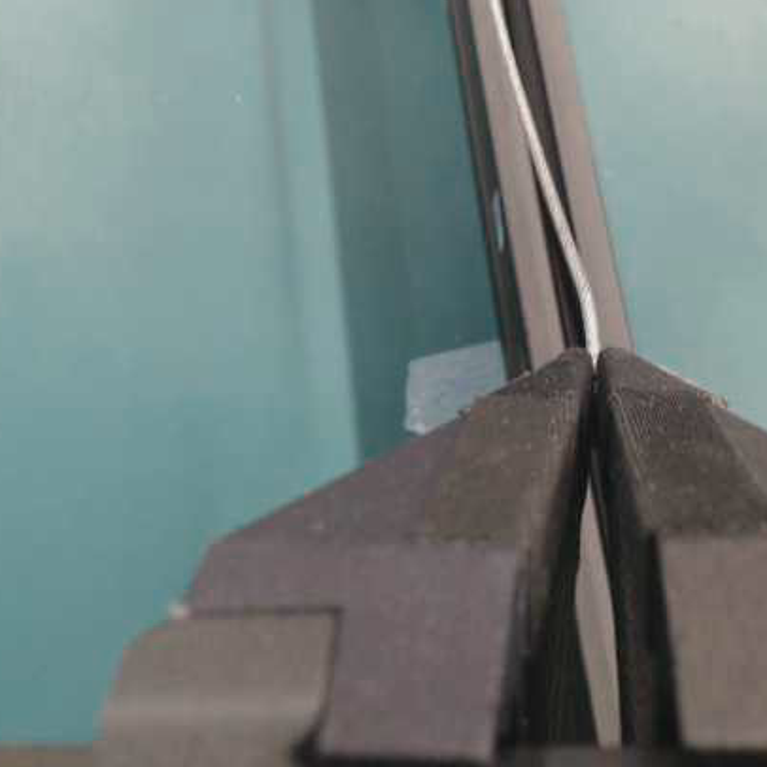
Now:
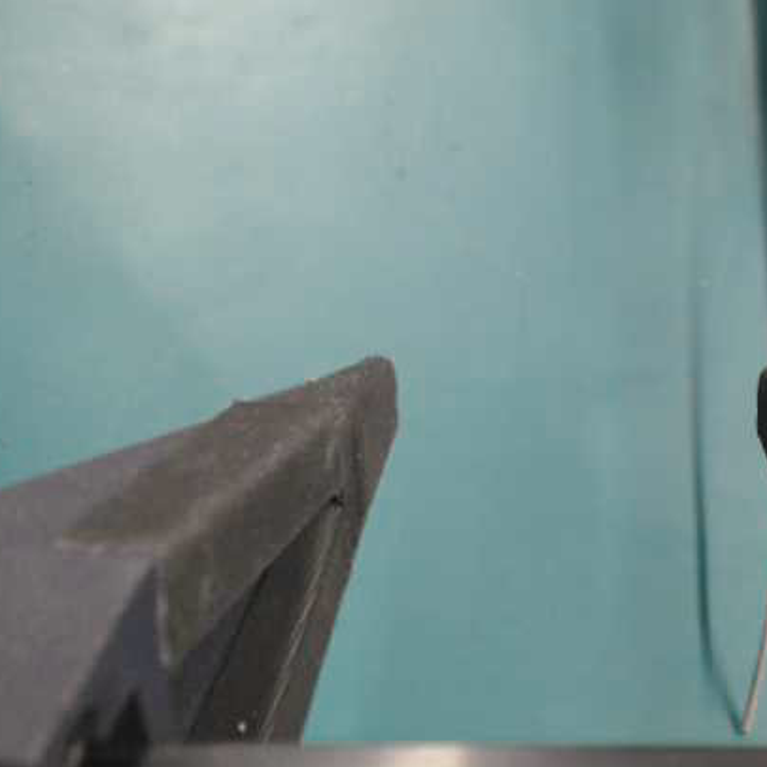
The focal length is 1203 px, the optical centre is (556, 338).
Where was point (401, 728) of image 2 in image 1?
out of view
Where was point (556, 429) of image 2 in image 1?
[56, 306]
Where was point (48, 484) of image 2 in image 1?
on the gripper
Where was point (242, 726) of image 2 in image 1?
on the gripper
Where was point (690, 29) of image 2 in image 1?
out of view
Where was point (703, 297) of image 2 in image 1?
[241, 122]
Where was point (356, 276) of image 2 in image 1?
out of view
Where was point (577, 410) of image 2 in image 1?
[82, 279]
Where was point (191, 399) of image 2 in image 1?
out of view
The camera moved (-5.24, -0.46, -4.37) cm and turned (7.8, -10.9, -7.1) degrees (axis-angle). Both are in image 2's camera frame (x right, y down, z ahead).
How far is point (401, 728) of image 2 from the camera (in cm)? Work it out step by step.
Same point in image 1: out of view, so can't triangulate
Depth by eye ≈ 25.2 cm
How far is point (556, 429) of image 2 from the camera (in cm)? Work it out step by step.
Same point in image 1: (56, 306)
Lens distortion: small
Without the rotation = (56, 306) rotated by (-7.8, 10.9, 7.1) degrees = (304, 423)
Shift in x = 304 - 556 = -252 px
Pixels from centre = 304 - 556 = -252 px
Depth = (focal length * move right - pixels from centre * move ahead) / shift = (1203 * (-5.24) - (-252) * (-4.37)) / (-252) = (-6303.72 - 1101.24) / (-252) = -7404.96 / (-252) = 29.4 cm
